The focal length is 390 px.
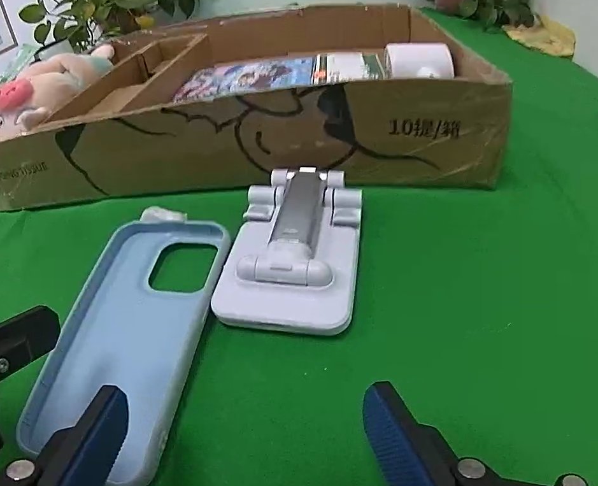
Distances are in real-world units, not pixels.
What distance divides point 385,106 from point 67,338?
226 mm

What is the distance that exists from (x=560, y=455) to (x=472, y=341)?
0.07 meters

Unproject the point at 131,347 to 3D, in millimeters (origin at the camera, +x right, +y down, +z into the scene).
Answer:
(-82, 51, 175)

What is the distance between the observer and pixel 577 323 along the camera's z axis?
0.17 m

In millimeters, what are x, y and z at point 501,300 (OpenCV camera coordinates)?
(107, 27, 184)

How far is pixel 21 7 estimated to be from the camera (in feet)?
3.42

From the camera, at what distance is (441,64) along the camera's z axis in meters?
0.32

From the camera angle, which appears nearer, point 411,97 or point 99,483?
point 99,483

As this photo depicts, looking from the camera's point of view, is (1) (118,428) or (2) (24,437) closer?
(1) (118,428)

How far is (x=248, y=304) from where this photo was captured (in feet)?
0.59

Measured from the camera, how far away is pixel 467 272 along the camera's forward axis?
201 mm

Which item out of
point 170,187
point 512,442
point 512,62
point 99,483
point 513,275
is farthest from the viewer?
point 512,62

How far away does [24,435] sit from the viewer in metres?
0.13

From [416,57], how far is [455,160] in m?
0.14

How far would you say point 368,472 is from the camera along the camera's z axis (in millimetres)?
128

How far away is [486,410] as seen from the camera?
0.14m

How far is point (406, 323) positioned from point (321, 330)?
4.2 centimetres

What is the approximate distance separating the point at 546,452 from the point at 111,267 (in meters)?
0.25

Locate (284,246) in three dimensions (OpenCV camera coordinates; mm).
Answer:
(-7, 2, 190)

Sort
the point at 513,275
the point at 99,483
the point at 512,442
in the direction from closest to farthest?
1. the point at 99,483
2. the point at 512,442
3. the point at 513,275

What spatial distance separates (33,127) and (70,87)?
70 millimetres

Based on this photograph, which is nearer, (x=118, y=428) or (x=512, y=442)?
(x=118, y=428)

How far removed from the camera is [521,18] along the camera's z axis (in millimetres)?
748
